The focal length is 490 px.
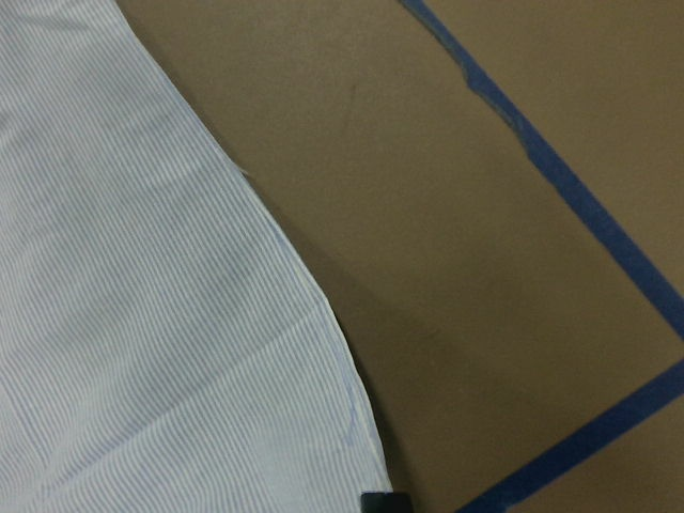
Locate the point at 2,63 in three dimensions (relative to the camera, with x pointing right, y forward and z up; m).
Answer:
(-0.184, 0.266, 0.104)

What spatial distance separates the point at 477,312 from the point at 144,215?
0.524ft

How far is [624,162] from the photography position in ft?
0.651

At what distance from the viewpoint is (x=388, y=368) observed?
8.09 inches

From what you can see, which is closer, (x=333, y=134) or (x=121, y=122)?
(x=333, y=134)

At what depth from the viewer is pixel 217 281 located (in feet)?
0.734

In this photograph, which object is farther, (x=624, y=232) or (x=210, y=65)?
(x=210, y=65)

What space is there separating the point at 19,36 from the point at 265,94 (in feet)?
0.488

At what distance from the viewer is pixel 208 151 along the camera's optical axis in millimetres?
236

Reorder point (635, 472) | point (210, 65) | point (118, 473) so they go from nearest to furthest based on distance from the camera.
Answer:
point (635, 472) < point (118, 473) < point (210, 65)

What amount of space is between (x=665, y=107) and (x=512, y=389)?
0.129 meters

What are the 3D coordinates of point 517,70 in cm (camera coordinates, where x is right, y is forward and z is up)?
(7.5, 21.2, 8.0)

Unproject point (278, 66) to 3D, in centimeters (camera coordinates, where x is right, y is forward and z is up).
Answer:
(-3.1, 23.6, 9.0)

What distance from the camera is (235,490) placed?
8.14 inches

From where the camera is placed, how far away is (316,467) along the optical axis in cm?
20.1

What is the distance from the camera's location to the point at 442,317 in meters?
0.204

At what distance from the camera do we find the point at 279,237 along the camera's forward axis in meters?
0.222

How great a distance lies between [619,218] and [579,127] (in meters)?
0.041

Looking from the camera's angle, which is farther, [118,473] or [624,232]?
[118,473]

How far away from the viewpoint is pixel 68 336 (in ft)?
0.766

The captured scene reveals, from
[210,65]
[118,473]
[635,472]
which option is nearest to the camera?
[635,472]

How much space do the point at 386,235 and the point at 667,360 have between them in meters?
0.117

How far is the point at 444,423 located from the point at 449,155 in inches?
4.40
